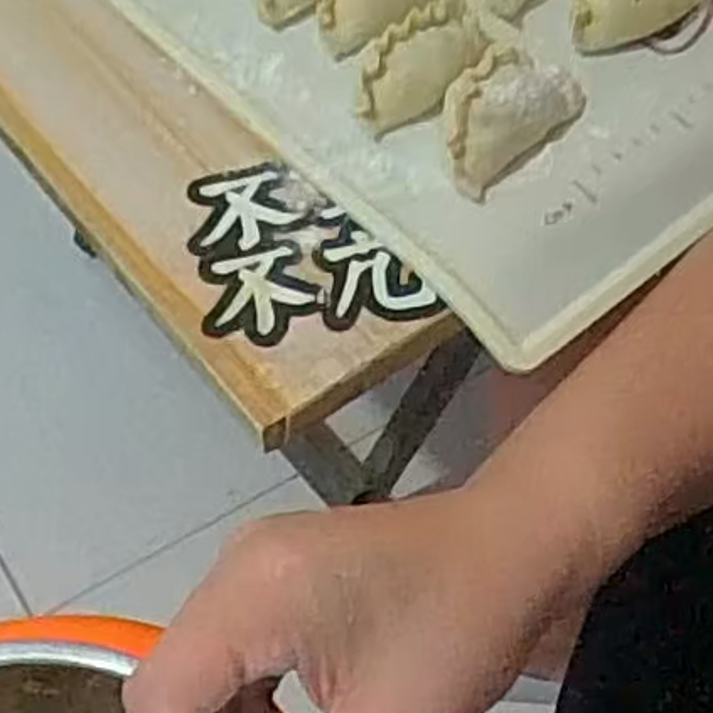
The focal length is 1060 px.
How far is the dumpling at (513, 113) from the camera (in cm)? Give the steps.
Edges: (454, 180), (574, 79)
Physical size ≈ 5.2 cm
Size in the image = √((574 - 454)² + (180 - 79)²) = 157 px
Depth = focal length · physical size / size in the image = 1060 · 5.2 / 157 = 35.1 cm
